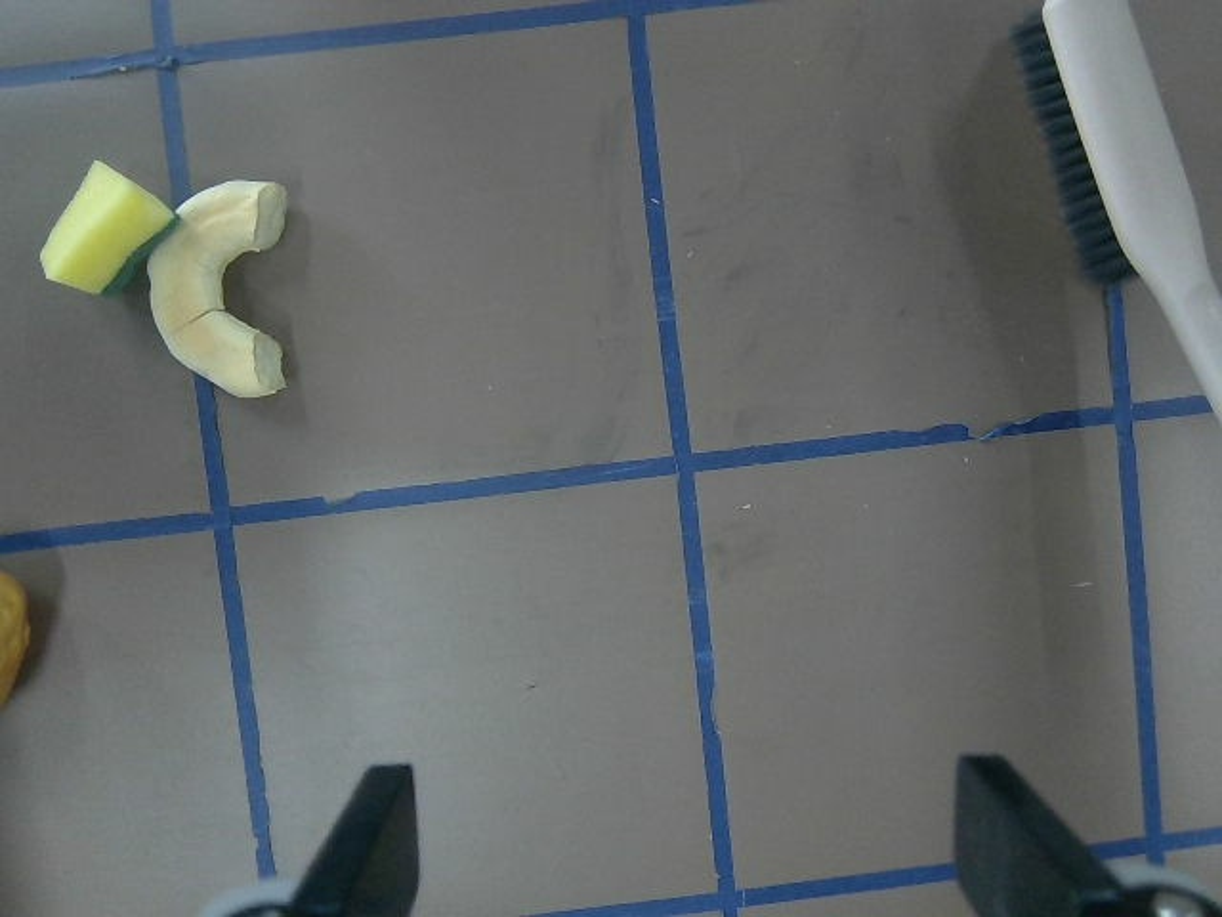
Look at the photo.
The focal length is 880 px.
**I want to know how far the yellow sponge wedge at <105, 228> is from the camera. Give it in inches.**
16.1in

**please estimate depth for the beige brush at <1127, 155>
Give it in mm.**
412mm

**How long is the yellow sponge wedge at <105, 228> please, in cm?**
5.9cm

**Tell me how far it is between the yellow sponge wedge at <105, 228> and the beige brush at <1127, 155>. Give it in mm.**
478mm

